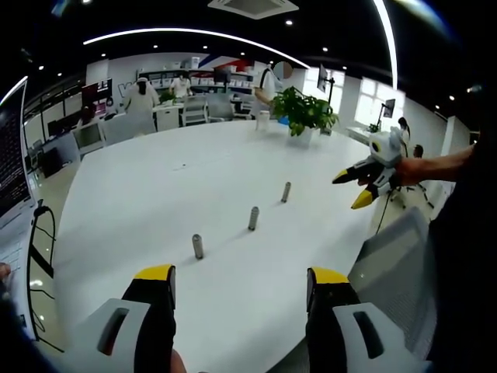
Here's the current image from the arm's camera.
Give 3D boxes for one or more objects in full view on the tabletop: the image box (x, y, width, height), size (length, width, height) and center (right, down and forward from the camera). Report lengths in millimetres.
1. small metal cylinder: [192, 234, 11, 26], [13, 12, 57], [-83, 105, 251] mm
2. small metal cylinder: [248, 207, 11, 24], [16, 9, 54], [10, 70, 327] mm

